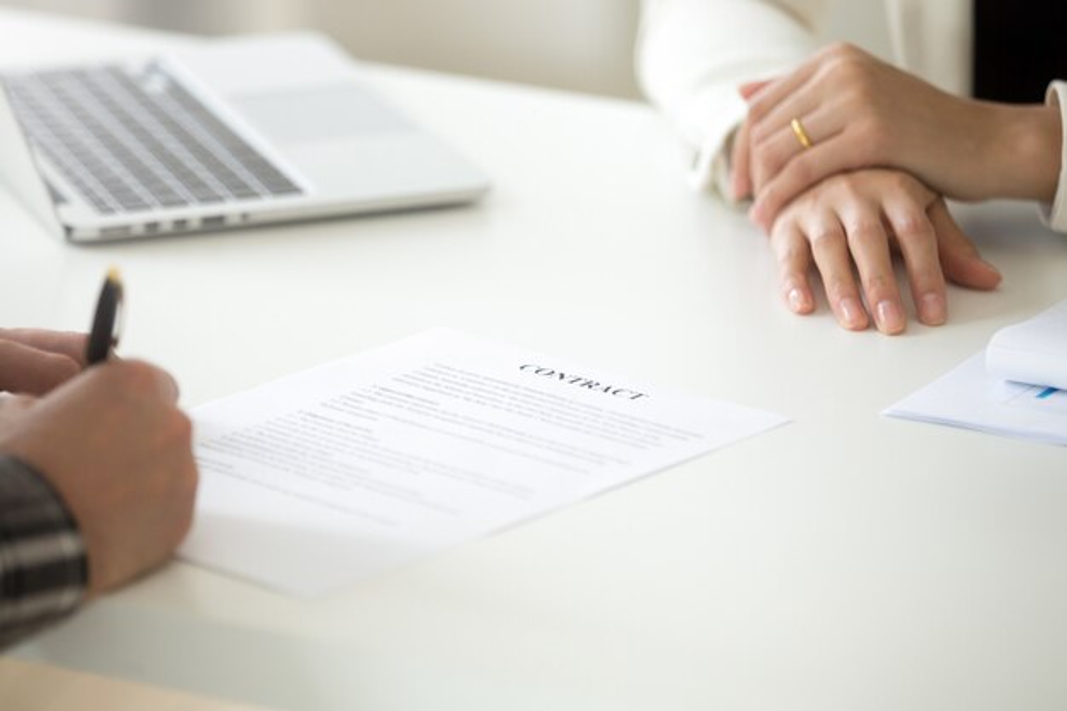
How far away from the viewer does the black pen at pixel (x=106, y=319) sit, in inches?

Maybe 49.0 in.

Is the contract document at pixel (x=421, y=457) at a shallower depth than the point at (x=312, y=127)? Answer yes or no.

Yes.

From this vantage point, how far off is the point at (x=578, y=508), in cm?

That's 127.3 cm.

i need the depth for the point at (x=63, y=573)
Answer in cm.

I'd say 117.4 cm.

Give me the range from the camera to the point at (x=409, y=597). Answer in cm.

I'd say 120.3 cm.

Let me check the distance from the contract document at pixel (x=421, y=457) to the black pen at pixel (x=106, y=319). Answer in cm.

Straight line: 17.4 cm.

